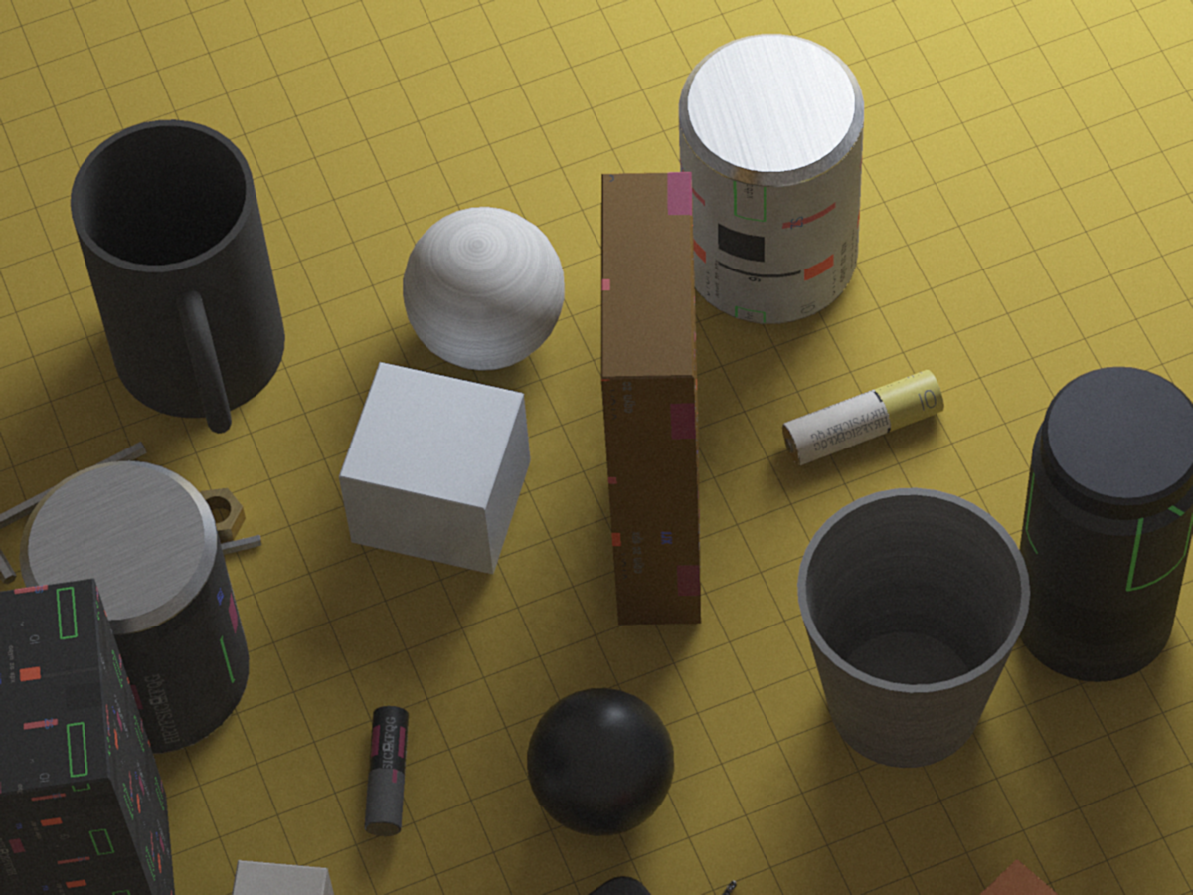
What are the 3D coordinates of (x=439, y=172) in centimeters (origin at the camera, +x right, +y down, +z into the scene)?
(-6.8, -11.9, 156.9)

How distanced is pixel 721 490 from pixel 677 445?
156mm

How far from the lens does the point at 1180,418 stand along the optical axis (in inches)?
52.19

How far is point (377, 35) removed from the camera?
1607 millimetres

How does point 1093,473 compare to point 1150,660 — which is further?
point 1150,660

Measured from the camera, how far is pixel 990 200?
1551 mm

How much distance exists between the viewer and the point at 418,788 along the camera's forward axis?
4.664ft

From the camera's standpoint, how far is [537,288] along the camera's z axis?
147.3 centimetres

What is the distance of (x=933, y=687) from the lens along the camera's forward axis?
1.333 meters

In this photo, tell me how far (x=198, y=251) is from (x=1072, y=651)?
1.328 feet

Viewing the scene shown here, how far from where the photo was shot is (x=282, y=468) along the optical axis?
149.7cm

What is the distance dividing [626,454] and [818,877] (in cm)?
18.8

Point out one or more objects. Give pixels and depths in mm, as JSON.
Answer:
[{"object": "block", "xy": [435, 467], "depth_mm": 1432}, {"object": "ball", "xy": [600, 762], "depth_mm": 1365}]

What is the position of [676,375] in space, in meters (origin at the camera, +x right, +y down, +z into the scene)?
(0.028, -0.026, 1.290)

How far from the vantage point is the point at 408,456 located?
1.435m

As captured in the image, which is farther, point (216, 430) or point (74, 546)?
point (216, 430)

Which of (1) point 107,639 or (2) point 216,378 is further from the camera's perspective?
(2) point 216,378

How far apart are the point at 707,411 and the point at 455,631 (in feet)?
0.470
